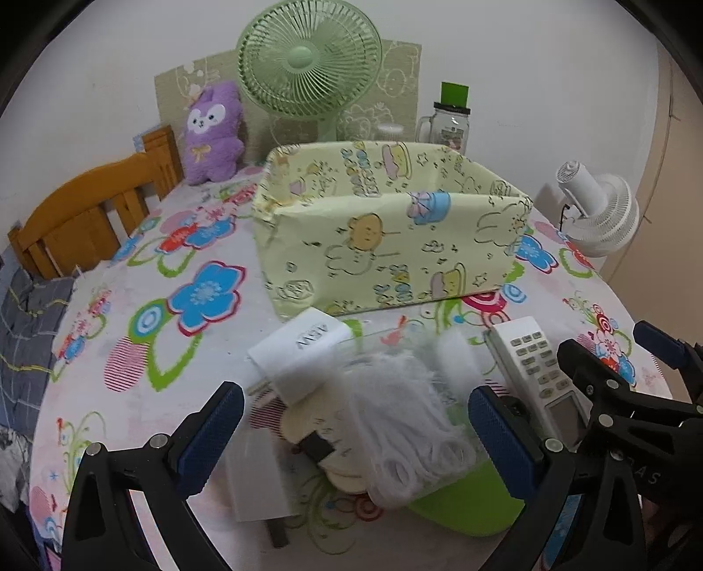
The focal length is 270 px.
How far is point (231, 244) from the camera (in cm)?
28.5
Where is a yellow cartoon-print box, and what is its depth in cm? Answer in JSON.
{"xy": [362, 225], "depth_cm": 14.8}
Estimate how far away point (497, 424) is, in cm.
7.9
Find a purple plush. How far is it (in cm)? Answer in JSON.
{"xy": [213, 147], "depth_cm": 39.9}
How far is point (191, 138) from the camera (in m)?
0.382
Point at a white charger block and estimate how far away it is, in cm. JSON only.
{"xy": [296, 357], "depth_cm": 15.5}
